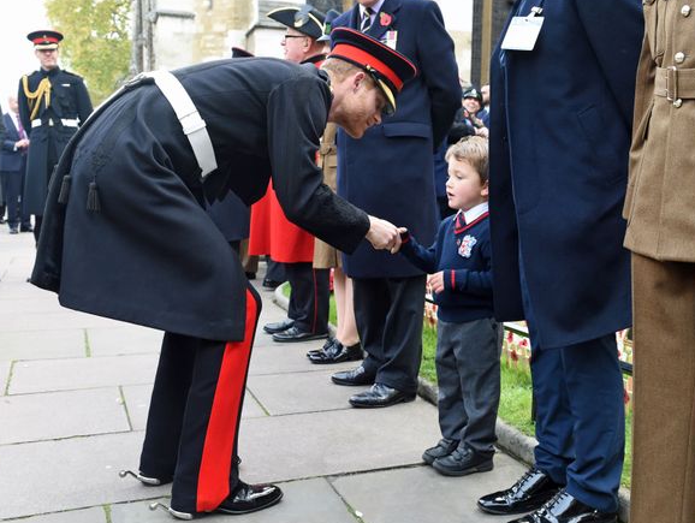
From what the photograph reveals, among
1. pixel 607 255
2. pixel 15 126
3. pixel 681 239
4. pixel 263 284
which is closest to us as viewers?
pixel 681 239

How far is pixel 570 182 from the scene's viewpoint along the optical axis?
271 centimetres

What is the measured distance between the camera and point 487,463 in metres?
3.60

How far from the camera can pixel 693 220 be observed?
6.56 ft

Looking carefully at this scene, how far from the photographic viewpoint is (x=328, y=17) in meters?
5.63

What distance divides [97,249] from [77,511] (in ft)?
3.33

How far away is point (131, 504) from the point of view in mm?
3311

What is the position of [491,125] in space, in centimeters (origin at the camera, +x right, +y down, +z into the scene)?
(49, -46, 305)

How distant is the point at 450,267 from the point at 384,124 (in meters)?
1.14

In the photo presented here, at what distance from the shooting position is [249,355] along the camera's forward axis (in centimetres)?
317

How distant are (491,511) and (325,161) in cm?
316

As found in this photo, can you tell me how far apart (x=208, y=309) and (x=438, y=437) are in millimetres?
1546

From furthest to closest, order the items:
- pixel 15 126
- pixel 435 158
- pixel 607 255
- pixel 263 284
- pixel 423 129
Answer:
1. pixel 15 126
2. pixel 263 284
3. pixel 435 158
4. pixel 423 129
5. pixel 607 255

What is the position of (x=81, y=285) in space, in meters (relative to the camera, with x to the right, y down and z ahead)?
(-0.87, 0.08, 2.93)

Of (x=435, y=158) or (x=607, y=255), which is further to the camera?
(x=435, y=158)

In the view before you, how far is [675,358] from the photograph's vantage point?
2.19 m

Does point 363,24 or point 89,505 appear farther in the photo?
point 363,24

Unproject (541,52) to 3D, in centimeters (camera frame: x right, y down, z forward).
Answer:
(60, -64, 274)

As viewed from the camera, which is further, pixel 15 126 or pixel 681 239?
pixel 15 126

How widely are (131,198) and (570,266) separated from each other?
140cm

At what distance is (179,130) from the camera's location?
9.91ft

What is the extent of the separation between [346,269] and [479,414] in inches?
54.3

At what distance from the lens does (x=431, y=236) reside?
459 centimetres
